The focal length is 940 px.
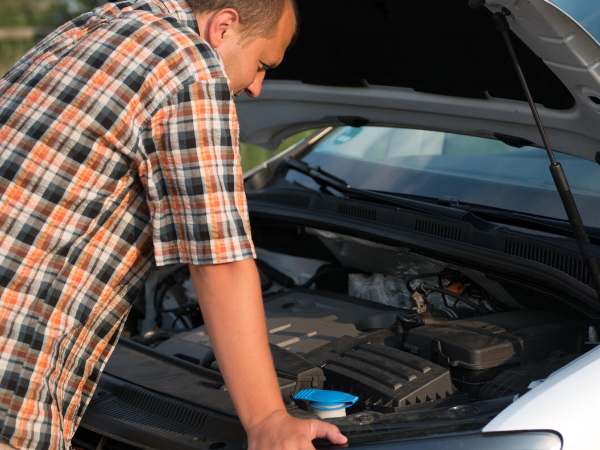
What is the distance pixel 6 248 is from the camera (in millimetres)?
1699

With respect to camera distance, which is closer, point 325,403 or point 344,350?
point 325,403

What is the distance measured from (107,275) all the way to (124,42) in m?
0.42

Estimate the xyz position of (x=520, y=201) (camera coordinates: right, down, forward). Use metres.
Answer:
(0.61, -0.07, 2.57)

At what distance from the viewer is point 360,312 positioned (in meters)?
2.58

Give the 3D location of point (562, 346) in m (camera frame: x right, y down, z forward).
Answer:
(0.62, 0.29, 2.17)

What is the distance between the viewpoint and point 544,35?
1853mm

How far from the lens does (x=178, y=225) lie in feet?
5.46

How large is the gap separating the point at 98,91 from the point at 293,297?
1220mm

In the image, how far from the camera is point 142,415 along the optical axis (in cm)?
204

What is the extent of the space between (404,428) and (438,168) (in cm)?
130

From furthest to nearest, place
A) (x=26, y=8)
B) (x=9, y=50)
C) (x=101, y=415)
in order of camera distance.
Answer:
(x=26, y=8) → (x=9, y=50) → (x=101, y=415)

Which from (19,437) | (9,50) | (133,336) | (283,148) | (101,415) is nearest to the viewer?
(19,437)

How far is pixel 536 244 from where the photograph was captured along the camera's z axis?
2.30 meters

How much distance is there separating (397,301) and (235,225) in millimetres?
1161

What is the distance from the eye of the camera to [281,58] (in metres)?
1.97

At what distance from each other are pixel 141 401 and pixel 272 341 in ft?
1.42

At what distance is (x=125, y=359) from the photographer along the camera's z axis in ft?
7.74

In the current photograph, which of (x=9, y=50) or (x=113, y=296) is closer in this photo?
(x=113, y=296)

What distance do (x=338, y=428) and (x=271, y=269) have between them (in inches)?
53.8

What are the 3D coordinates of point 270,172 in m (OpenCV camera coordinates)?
(-0.10, -0.18, 3.28)

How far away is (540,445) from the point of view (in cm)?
156

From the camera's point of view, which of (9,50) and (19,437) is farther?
(9,50)
